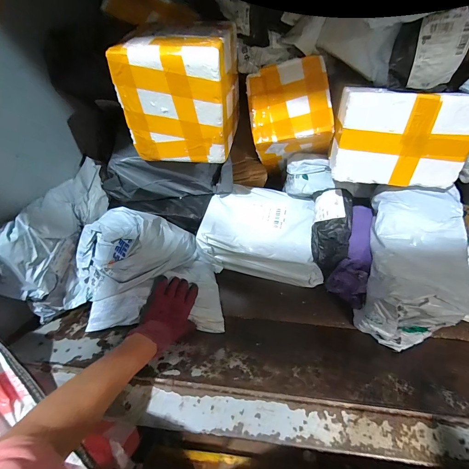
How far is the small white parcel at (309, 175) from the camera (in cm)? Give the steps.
Opposite edges: (283, 187), (335, 187)
Real size ≈ 12.8 cm
Size in the image = 335 - 283 = 52 px
Focal length ≈ 280 px
Distance from the camera = focal length × real size / size in the image = 280 × 12.8 / 52 = 68.9 cm
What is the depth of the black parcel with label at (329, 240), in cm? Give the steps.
Opposite edges: (334, 188), (325, 280)
Real size ≈ 20.8 cm
Size in the image = √((334 - 325)² + (280 - 188)²) = 92 px
Distance from the camera = focal length × real size / size in the image = 280 × 20.8 / 92 = 63.3 cm
